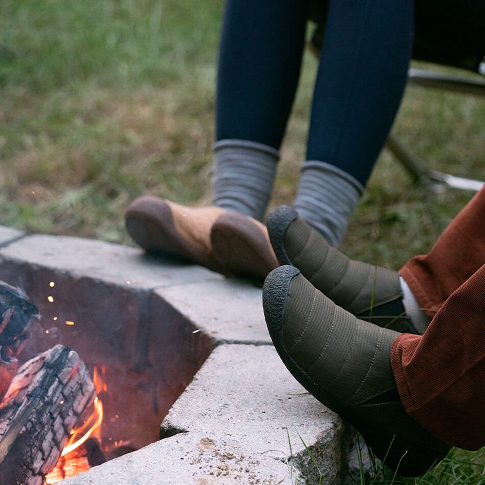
Prompt: What gripper opening do I need for the tan suede slipper near (174, 230), in metres?
Response: 0.08

Prompt: What distance is the olive green slipper near (346, 369) from the camera at, in metres?
Response: 1.18

Prompt: Width across the olive green slipper near (346, 369), please. (Unit: metres)
Response: 0.12

Prompt: Any idea how wide the ribbed sock cuff near (327, 199) is, in metres?
Response: 0.10

Prompt: How much length does the olive green slipper near (346, 369) have, in metres?
Response: 0.29

